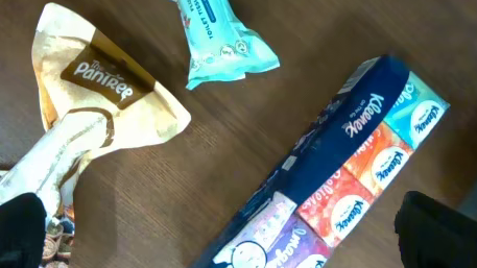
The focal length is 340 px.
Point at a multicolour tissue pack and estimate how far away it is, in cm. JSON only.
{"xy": [307, 206], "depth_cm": 26.7}
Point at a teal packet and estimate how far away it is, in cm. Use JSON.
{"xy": [230, 51], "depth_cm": 28.4}
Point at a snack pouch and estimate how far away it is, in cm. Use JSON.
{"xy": [112, 112], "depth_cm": 27.1}
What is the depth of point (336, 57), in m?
0.348
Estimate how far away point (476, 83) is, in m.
0.367
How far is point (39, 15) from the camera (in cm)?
31.0
